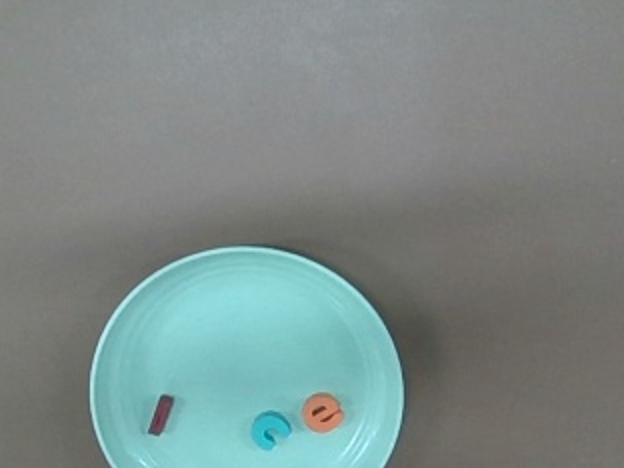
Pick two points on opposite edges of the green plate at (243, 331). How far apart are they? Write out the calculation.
Real span ~ 19.6 cm
Opposite edges: (91, 394), (403, 394)
Span in the image = 403 - 91 = 312 px
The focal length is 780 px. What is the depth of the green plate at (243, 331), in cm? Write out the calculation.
Distance = focal length * real span / span in the image = 780 * 19.6 / 312 = 49.0 cm
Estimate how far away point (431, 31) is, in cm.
46.6
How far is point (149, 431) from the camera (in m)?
0.506
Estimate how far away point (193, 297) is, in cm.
49.2
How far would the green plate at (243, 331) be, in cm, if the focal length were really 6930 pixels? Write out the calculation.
Distance = focal length * real span / span in the image = 6930 * 19.6 / 312 = 435.3 cm
